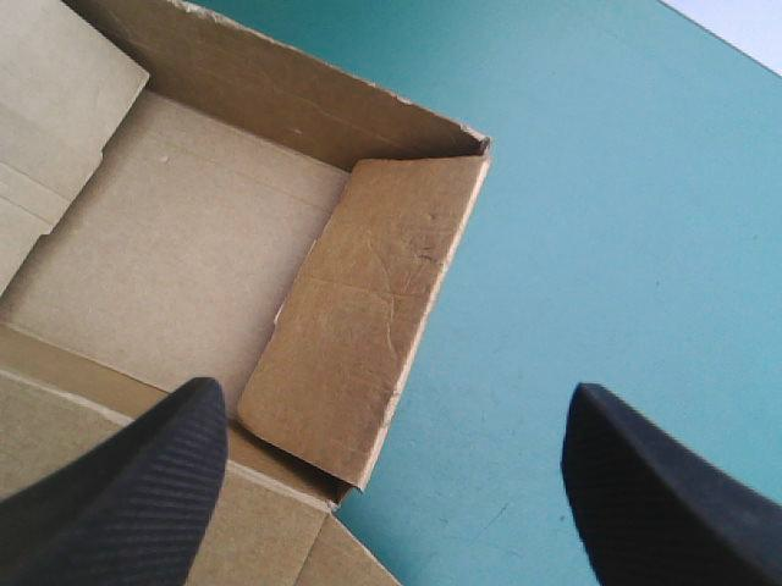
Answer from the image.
Q1. Teleop check — nudging the hand 0.1 metres forward, would it still be short of the box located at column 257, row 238?
A1. yes

Q2. Give the horizontal offset in the image from the fingertips to the box. Answer in a sentence.
A2. The lateral offset of the box from the gripper fingertips is 0.089 metres left.

